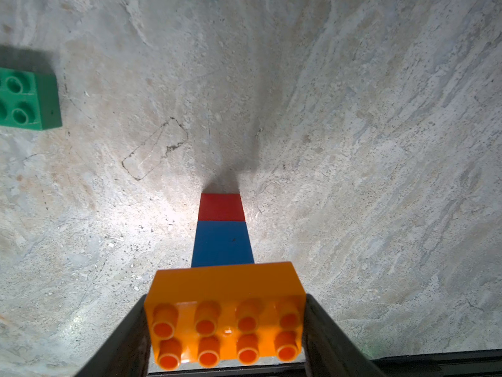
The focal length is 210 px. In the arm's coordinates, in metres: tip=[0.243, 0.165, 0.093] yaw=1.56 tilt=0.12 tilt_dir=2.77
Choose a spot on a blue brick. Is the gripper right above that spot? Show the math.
Blue brick: at (223, 243)
Where the gripper would land: (225, 307)
Offset right in the picture ≈ 0.001 m
Offset up in the picture ≈ 0.007 m
Picture right, in the arm's axes = (cos(yaw), sin(yaw)) = (cos(1.56), sin(1.56)) = (0.011, 1.000)
Picture up, in the arm's axes = (-sin(yaw), cos(yaw)) = (-1.000, 0.011)
Move = offset right × picture right + offset up × picture up = 0.001 × (0.011, 1.000) + 0.007 × (-1.000, 0.011) = (-0.007, 0.001) m
New position = tip + move = (0.243, 0.165) + (-0.007, 0.001) = (0.236, 0.166) m
Length of the move = √((-0.007)² + 0.001²) = 0.007 m
Lined up (within 0.02 m)? 0.007 < 0.02, so yes
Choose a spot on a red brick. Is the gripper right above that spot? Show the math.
Red brick: at (221, 208)
Where the gripper would land: (225, 307)
Offset right in the picture ≈ 0.001 m
Offset up in the picture ≈ 0.012 m
Picture right, in the arm's axes = (cos(yaw), sin(yaw)) = (cos(1.56), sin(1.56)) = (0.011, 1.000)
Picture up, in the arm's axes = (-sin(yaw), cos(yaw)) = (-1.000, 0.011)
Move = offset right × picture right + offset up × picture up = 0.001 × (0.011, 1.000) + 0.012 × (-1.000, 0.011) = (-0.012, 0.001) m
New position = tip + move = (0.243, 0.165) + (-0.012, 0.001) = (0.231, 0.166) m
Length of the move = √((-0.012)² + 0.001²) = 0.012 m
Lined up (within 0.02 m)? 0.012 < 0.02, so yes
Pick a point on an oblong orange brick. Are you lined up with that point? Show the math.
Oblong orange brick: at (224, 322)
Where the gripper would land: (225, 307)
Offset right in the picture ≈ -0.001 m
Offset up in the picture ≈ 0.004 m
Picture right, in the arm's axes = (cos(yaw), sin(yaw)) = (cos(1.56), sin(1.56)) = (0.011, 1.000)
Picture up, in the arm's axes = (-sin(yaw), cos(yaw)) = (-1.000, 0.011)
Move = offset right × picture right + offset up × picture up = -0.001 × (0.011, 1.000) + 0.004 × (-1.000, 0.011) = (-0.004, -0.001) m
New position = tip + move = (0.243, 0.165) + (-0.004, -0.001) = (0.239, 0.164) m
Length of the move = √((-0.004)² + (-0.001)²) = 0.004 m
Lined up (within 0.02 m)? 0.004 < 0.02, so yes
